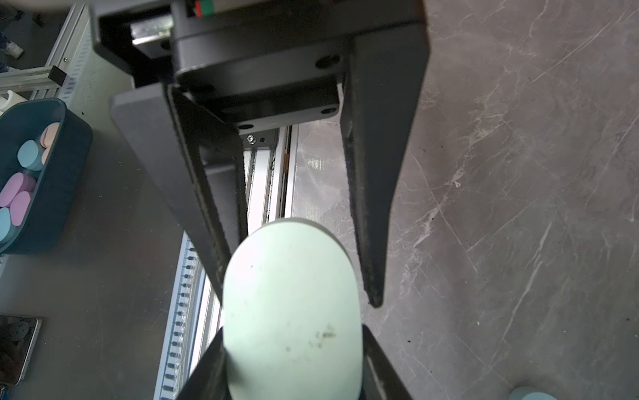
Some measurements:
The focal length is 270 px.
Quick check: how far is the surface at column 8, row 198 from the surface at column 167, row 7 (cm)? 58 cm
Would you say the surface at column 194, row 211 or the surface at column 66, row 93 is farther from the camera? The surface at column 66, row 93
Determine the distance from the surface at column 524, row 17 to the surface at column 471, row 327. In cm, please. 38 cm
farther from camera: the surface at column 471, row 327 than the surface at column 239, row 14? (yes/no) Yes
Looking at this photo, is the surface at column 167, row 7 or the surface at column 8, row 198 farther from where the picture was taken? The surface at column 8, row 198
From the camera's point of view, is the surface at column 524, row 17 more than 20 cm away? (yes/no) Yes
